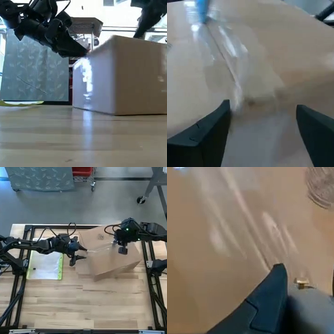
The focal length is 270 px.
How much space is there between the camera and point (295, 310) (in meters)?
0.079

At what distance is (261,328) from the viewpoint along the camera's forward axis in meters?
0.061

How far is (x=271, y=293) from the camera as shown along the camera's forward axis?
0.262 ft

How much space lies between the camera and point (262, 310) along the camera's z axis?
70 mm

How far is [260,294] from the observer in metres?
0.080
